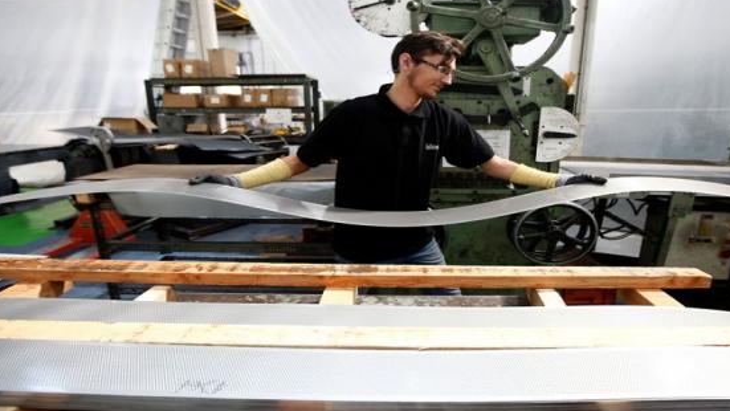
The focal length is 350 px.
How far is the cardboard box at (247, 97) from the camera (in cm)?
337.5
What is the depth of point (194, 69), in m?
3.33
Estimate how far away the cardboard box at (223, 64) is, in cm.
338.5
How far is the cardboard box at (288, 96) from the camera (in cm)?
333.9
